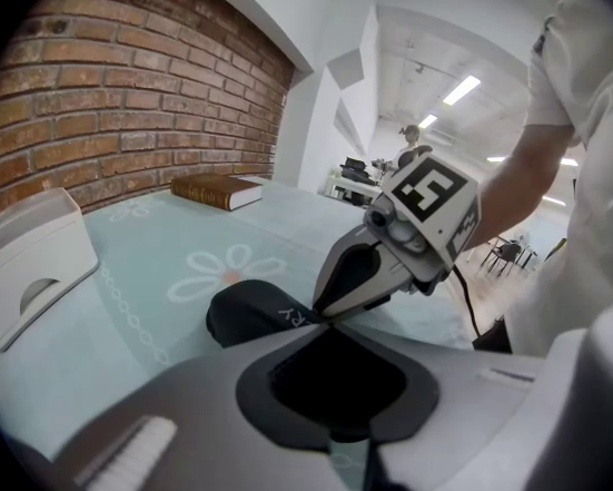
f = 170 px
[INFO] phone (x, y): not in view
[INFO] measured depth of the spot at <428, 231> (inches): 4.4
[INFO] distance camera to the case at <249, 312> (inches): 4.4
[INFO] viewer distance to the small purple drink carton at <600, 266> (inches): not visible
[INFO] brown book position in the image: <216, 192>
